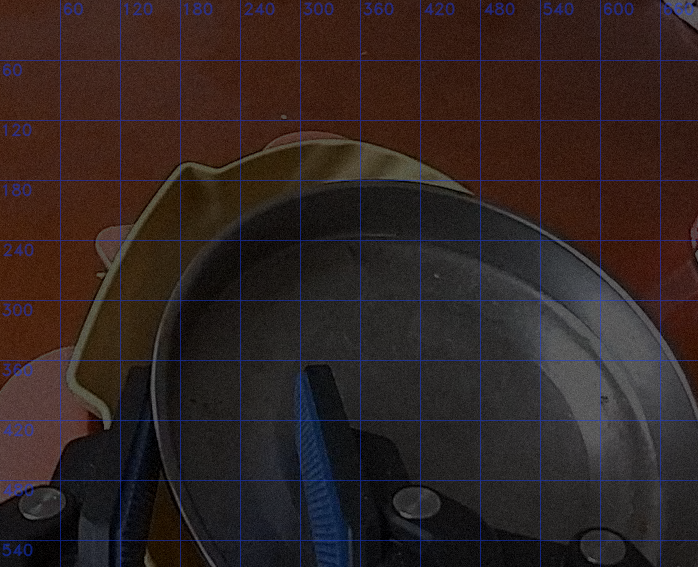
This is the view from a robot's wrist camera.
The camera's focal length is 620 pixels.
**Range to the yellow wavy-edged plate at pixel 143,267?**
Roughly 14.1 cm.

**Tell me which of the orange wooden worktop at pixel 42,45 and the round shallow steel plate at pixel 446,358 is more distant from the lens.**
The orange wooden worktop.

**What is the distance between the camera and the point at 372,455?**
Roughly 10.0 cm.

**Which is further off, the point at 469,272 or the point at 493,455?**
The point at 469,272.

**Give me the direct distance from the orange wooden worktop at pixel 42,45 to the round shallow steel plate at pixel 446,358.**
Roughly 20.7 cm.

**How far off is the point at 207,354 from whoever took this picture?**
Roughly 13.1 cm.

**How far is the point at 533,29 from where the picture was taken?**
Roughly 39.9 cm.

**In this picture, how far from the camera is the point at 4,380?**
Roughly 15.0 cm.

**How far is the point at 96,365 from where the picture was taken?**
Roughly 12.8 cm.

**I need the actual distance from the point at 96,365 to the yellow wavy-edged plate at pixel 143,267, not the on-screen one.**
Roughly 2.7 cm.

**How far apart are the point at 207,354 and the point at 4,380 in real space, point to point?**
Roughly 6.7 cm.

